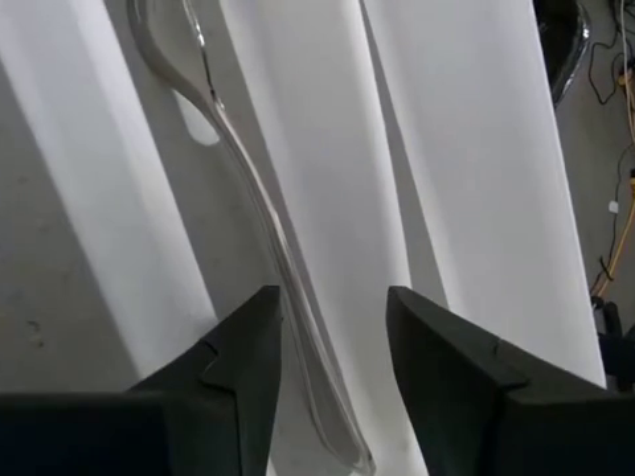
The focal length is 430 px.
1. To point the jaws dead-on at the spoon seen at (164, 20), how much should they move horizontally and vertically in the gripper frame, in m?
It's 0.042 meters left and 0.069 meters up in the gripper's frame.
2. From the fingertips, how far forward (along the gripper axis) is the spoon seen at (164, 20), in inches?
Still 1.0 inches.
